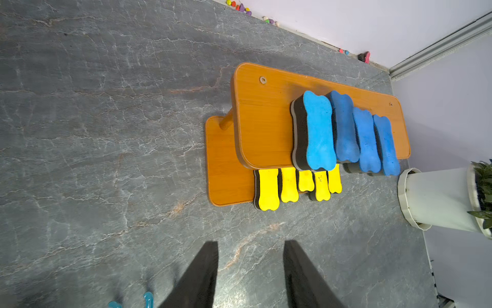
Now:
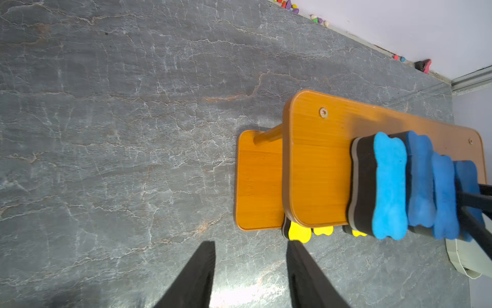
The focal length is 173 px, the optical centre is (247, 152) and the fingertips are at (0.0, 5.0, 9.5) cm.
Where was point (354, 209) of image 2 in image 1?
[295, 152]
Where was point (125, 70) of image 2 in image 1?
[88, 68]
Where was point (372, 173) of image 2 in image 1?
[304, 121]
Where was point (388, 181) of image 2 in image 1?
[317, 126]
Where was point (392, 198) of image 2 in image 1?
[322, 139]
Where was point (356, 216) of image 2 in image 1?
[297, 157]
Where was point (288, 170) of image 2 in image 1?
[237, 124]
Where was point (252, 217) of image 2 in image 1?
[225, 193]
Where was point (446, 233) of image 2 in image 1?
[370, 167]
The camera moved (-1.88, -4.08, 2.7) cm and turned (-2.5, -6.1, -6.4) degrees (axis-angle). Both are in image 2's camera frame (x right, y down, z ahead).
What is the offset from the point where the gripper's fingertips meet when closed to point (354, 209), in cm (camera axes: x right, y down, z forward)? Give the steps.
Match in image 1: (295, 152)
Lens distortion: small
With the camera's turn undone = (295, 152) rotated by (2.5, 6.1, 6.4) degrees = (316, 151)
Shift in y = 151 - 209 = -58 px
Pixels from centre = 151 - 152 = -1 px
Depth = (focal length * move down - pixels from centre * move ahead) / shift = (173 * (-4.08) - (-1) * 2.7) / (-58) = (-705.84 - (-2.7)) / (-58) = -703.14 / (-58) = 12.1 cm
Right of the camera ~ 7.5 cm
Down from the camera ~ 3.7 cm
Offset = (right, down, depth) - fingertips = (7.5, 3.7, 12.1) - (0.0, 5.0, 9.5) = (7.5, -1.3, 2.6) cm
Would closing now pinch that exact spot? no
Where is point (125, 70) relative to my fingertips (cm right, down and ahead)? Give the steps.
Match in image 1: (88, 68)
Lens distortion: small
With the camera's turn undone = (88, 68) rotated by (2.5, 6.1, 6.4) degrees = (126, 51)
Shift in y = 51 - 70 = -19 px
Pixels from centre = 51 - 152 = -101 px
Depth = (focal length * move down - pixels from centre * move ahead) / shift = (173 * (-4.08) - (-101) * 2.7) / (-19) = (-705.84 - (-272.7)) / (-19) = -433.14 / (-19) = 22.8 cm
Right of the camera ~ -16.2 cm
Down from the camera ~ -10.1 cm
Offset = (right, down, depth) - fingertips = (-16.2, -10.1, 22.8) - (0.0, 5.0, 9.5) = (-16.2, -15.1, 13.3) cm
Would closing now pinch that exact spot? no
